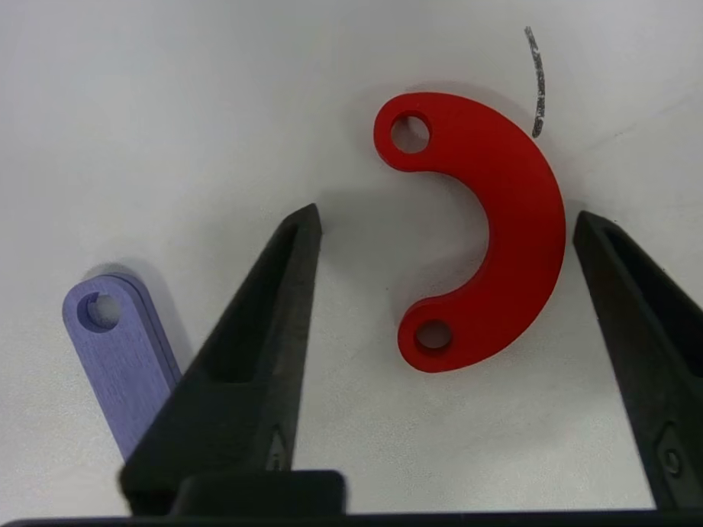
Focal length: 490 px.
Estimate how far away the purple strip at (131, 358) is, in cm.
11.1
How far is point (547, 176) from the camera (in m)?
0.119
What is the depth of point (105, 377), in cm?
12.0
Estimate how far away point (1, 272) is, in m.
0.121
